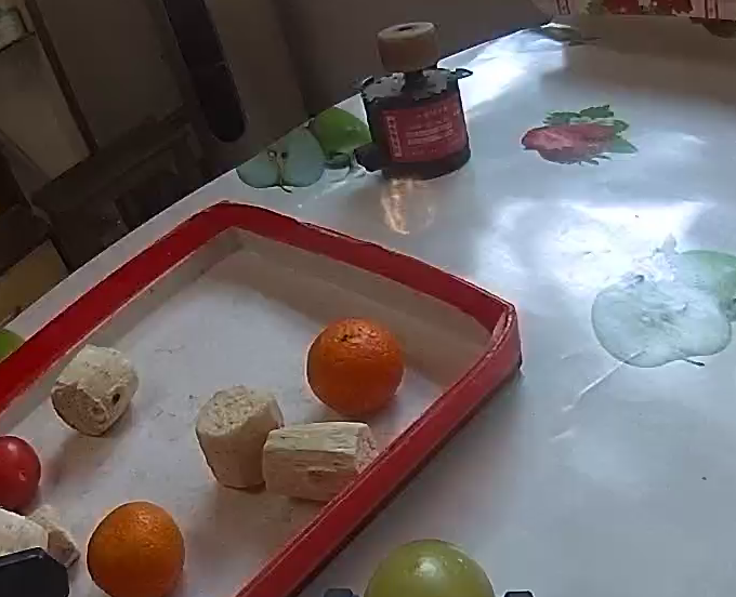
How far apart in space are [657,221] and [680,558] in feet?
0.63

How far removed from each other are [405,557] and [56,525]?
0.551ft

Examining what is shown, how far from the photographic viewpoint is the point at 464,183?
38.7 centimetres

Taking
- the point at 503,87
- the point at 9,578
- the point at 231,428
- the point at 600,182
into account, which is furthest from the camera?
the point at 503,87

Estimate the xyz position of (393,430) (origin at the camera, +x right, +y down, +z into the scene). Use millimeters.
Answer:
(9, 49, 244)

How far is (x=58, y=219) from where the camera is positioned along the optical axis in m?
1.48

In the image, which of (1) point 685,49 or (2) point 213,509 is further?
(1) point 685,49

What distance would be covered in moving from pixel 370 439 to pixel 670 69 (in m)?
0.42

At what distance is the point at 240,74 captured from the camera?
1.92 m

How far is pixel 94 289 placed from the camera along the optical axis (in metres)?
0.33

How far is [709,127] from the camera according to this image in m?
0.39

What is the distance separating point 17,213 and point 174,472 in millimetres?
1921

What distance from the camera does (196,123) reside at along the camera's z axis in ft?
6.60

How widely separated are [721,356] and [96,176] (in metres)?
1.52

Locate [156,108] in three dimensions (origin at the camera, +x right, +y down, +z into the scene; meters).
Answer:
(-0.690, -0.644, 2.060)

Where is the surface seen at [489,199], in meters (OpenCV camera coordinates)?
(0.067, -0.056, 0.366)

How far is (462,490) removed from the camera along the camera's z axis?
21.8 centimetres

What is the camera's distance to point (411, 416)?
0.811ft

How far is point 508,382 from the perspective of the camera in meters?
0.25

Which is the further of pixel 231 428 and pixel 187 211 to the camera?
pixel 187 211

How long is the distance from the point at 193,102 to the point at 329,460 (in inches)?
77.51

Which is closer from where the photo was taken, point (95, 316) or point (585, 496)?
point (585, 496)

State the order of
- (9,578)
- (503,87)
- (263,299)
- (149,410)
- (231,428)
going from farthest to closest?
(503,87) > (263,299) > (149,410) > (231,428) > (9,578)
